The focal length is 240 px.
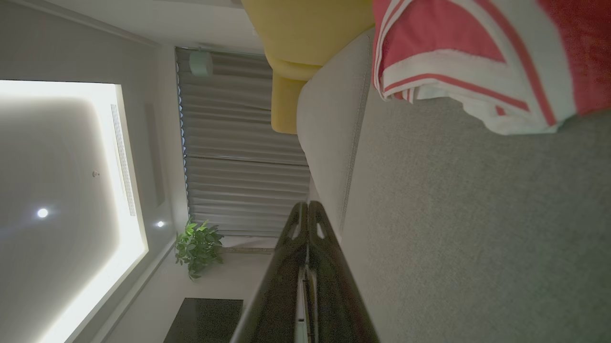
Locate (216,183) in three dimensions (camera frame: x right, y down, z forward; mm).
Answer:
(-1438, -115, 3814)

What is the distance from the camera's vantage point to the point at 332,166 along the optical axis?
26.56 inches

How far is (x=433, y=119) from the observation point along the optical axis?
0.635 ft

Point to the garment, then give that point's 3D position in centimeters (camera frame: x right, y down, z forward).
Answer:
(477, 62), at (8.7, -6.5, 11.6)

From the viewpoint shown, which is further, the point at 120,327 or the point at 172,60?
the point at 172,60

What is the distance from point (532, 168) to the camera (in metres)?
0.117

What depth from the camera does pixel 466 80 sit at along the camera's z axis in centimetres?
12.5

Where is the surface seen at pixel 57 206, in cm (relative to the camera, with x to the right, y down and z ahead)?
(-223.5, 14.6, 202.8)

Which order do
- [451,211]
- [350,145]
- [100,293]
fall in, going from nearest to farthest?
[451,211], [350,145], [100,293]

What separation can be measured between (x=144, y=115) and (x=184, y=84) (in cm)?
68.7

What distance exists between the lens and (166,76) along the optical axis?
319.7cm

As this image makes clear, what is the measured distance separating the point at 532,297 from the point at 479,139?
9.4cm

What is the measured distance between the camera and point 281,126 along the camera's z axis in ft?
9.091

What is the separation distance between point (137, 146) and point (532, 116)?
12.206 ft

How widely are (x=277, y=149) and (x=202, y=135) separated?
112.4 centimetres

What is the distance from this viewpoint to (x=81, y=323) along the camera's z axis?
229.4 cm

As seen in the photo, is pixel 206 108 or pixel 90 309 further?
pixel 206 108

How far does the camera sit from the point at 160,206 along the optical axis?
3.698 metres
